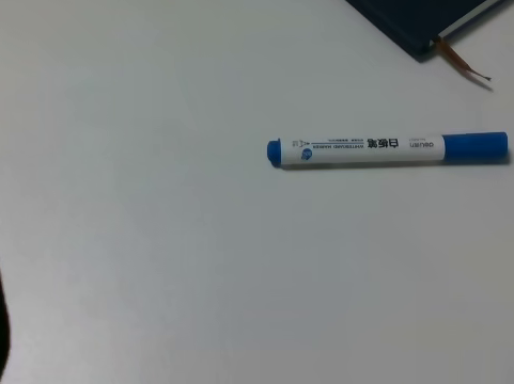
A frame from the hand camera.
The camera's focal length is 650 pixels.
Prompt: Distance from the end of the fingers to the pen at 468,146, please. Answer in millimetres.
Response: 291 mm.

